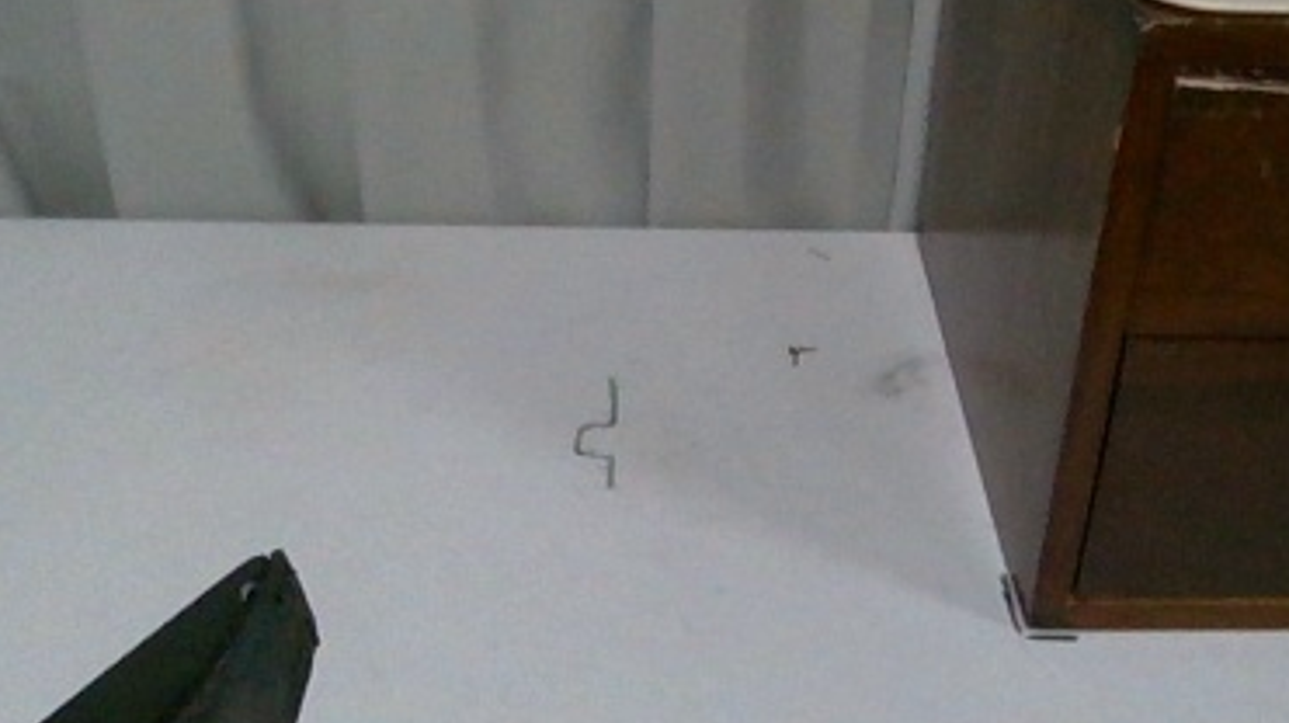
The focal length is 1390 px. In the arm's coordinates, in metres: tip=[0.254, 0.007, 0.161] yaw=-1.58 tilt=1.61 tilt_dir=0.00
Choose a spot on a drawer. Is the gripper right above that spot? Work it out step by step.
Drawer: at (1276, 172)
Going straight down, the gripper lands: below the picture
Offset right in the picture ≈ 0.146 m
Offset up in the picture ≈ 0.265 m
Picture right, in the arm's axes = (cos(yaw), sin(yaw)) = (cos(-1.58), sin(-1.58)) = (-0.009, -1.000)
Picture up, in the arm's axes = (-sin(yaw), cos(yaw)) = (1.000, -0.009)
Move = offset right · picture right + offset up · picture up = 0.146 · (-0.009, -1.000) + 0.265 · (1.000, -0.009) = (0.264, -0.148) m
New position = tip + move = (0.254, 0.007) + (0.264, -0.148) = (0.518, -0.141) m
Distance to move = √(0.264² + (-0.148)²) = 0.303 m
Lined up (within 0.02 m)? 0.303 ≥ 0.02, so no
